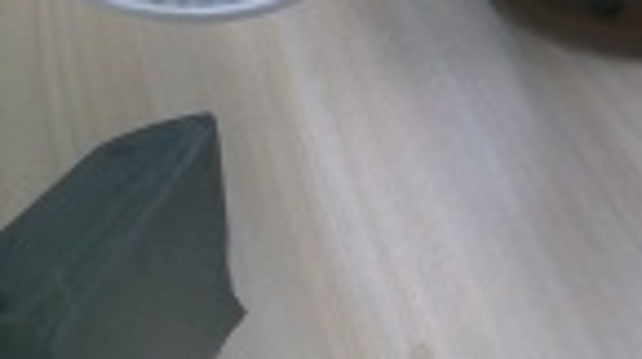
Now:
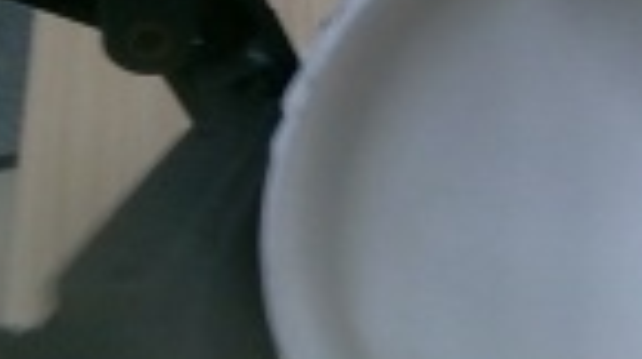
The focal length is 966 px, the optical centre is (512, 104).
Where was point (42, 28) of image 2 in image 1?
out of view
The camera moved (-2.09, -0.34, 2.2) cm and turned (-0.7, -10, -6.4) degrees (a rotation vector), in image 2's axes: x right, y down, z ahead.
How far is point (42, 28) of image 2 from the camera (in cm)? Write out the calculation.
Match in image 1: out of view, so can't triangulate
Depth by eye ≈ 29.8 cm
